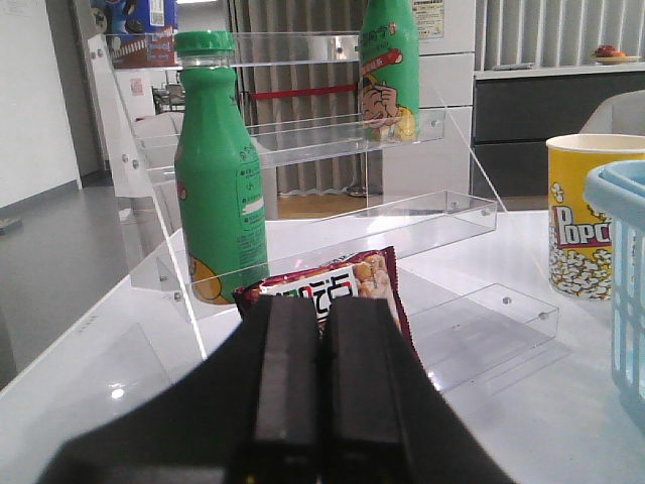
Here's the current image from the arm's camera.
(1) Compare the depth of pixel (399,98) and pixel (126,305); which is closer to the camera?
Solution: pixel (399,98)
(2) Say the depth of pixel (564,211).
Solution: around 56.9 centimeters
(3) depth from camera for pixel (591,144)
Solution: around 59.7 centimeters
